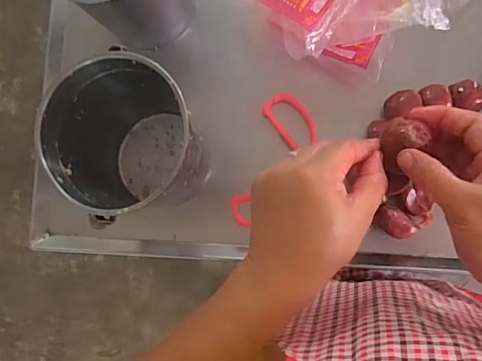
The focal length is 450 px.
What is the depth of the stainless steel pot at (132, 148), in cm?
43.9
